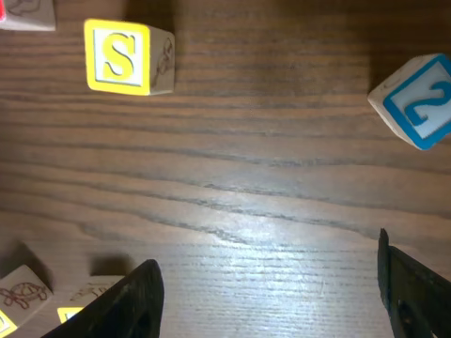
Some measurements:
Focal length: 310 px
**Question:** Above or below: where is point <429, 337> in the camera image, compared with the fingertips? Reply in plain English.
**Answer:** Point <429, 337> appears below the fingertips in the camera image.

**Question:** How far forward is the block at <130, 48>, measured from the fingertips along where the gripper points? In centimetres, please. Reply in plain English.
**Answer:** The gripper's remaining advance to be level with the block at <130, 48> is 6.8 cm.

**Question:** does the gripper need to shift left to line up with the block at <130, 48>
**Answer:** yes

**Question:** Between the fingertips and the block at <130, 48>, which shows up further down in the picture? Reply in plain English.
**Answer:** The fingertips are further down in the picture.

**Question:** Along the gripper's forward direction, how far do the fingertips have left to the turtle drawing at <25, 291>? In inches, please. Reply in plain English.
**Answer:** Along where the gripper points, the separation between its tips and the turtle drawing at <25, 291> is 3.0 in.

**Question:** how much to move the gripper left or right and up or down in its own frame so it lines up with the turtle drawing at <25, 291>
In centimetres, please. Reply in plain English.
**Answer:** The sideways and vertical offset from the gripper's axis to the turtle drawing at <25, 291> is 15.9 cm left and 8.8 cm down.

